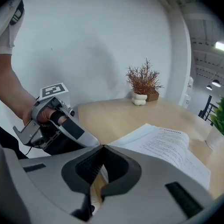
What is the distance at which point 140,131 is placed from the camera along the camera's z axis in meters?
0.24

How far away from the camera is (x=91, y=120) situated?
0.948ft

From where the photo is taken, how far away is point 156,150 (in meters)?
0.13

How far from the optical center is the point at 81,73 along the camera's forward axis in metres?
0.37

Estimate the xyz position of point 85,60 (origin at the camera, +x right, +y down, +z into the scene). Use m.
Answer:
(-0.159, -0.334, 0.342)

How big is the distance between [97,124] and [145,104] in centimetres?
40.4

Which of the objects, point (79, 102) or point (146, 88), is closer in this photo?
point (146, 88)

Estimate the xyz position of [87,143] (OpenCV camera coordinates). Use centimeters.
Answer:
(-3.9, 5.1, 9.5)

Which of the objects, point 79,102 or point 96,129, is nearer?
point 96,129

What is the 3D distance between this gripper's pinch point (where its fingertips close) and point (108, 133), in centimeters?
12.3

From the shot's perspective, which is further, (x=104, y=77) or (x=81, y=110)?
(x=104, y=77)

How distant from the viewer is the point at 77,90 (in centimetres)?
40.5

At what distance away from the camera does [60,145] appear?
0.357ft

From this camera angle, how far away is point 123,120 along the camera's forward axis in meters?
0.30

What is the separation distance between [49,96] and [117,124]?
0.801ft

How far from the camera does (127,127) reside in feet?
0.85

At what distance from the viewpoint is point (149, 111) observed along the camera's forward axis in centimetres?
40.3

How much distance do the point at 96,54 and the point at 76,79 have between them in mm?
213

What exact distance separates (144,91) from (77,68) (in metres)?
0.46

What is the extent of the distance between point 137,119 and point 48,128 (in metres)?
0.33

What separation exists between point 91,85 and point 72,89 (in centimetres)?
13.4

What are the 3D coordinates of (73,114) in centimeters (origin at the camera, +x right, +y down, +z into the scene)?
(-10.7, 0.5, 16.7)

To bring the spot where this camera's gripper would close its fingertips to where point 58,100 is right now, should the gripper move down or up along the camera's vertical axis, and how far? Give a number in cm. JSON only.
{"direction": "up", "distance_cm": 7.6}

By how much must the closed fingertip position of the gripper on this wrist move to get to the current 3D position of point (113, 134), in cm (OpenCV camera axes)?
(2.5, 2.4, 11.9)

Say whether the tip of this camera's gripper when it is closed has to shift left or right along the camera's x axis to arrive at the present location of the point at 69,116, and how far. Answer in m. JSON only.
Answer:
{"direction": "left", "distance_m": 0.055}

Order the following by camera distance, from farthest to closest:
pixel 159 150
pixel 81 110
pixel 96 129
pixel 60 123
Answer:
pixel 81 110, pixel 96 129, pixel 159 150, pixel 60 123

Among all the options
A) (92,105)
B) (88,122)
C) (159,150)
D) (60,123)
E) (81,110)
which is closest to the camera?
(60,123)
